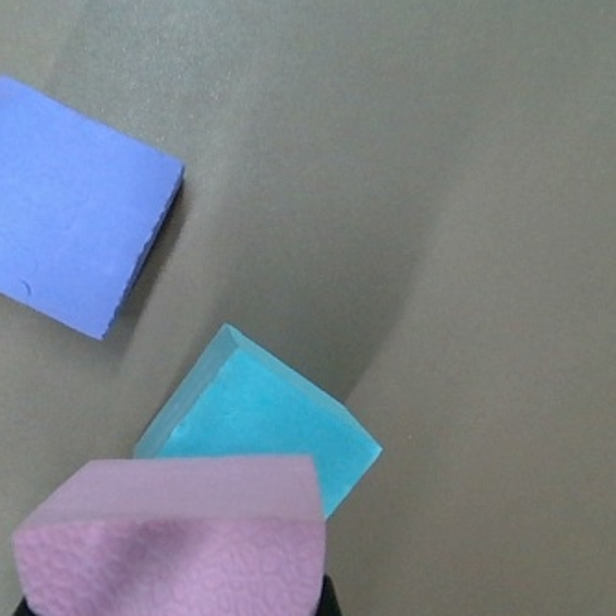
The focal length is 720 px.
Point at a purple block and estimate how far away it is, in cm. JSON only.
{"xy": [59, 201], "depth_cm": 21.0}
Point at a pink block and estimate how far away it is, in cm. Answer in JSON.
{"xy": [174, 570], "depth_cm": 13.6}
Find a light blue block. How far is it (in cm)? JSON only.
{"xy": [244, 404], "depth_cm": 22.5}
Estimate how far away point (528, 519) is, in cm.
29.9
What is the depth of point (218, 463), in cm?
18.1
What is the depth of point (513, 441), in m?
0.292
